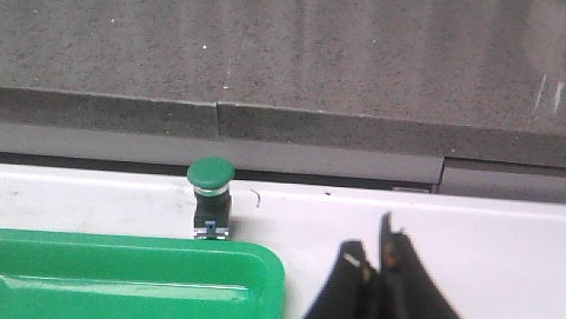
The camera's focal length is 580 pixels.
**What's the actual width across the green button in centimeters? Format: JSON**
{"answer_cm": 3.7}

